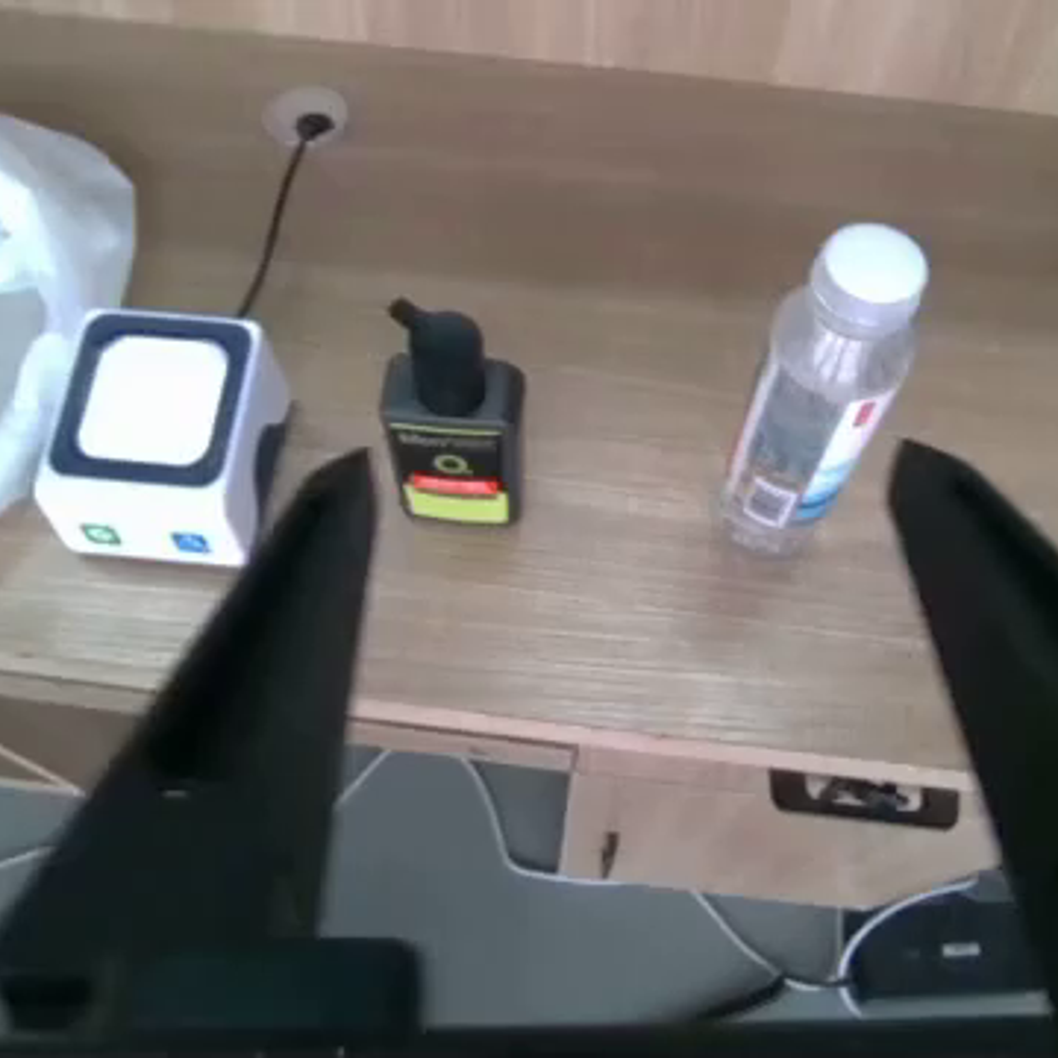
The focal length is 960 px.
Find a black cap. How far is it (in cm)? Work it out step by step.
Pixel: (448, 339)
Edge pixels: (412, 363), (479, 341)
Apparent span = √((479 − 412)² + (363 − 341)²) = 71 px
Actual span ≈ 2.9 cm
Distance = focal length × actual span ÷ apparent span = 960 × 2.9 ÷ 71 = 39.2 cm
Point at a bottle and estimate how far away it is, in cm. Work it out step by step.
Pixel: (839, 354)
Edge pixels: (761, 370), (888, 408)
Apparent span = √((888 − 761)² + (408 − 370)²) = 133 px
Actual span ≈ 4.9 cm
Distance = focal length × actual span ÷ apparent span = 960 × 4.9 ÷ 133 = 35.4 cm
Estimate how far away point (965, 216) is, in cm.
60.0
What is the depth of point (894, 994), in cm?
103.3
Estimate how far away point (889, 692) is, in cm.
46.5
